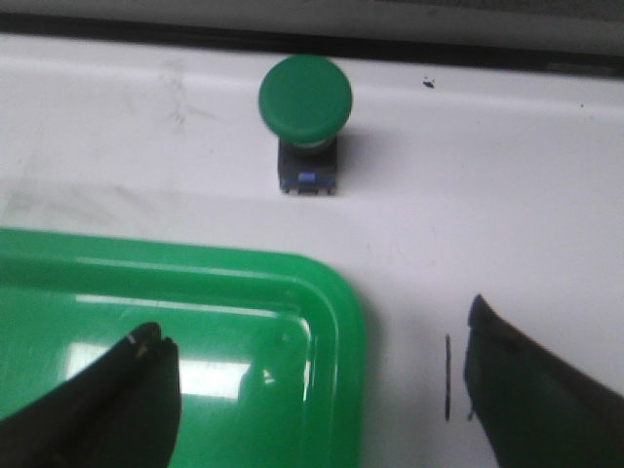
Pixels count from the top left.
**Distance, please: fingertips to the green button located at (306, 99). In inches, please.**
4.4

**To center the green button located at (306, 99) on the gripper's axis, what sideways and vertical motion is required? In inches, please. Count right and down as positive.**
[-0.2, -1.9]

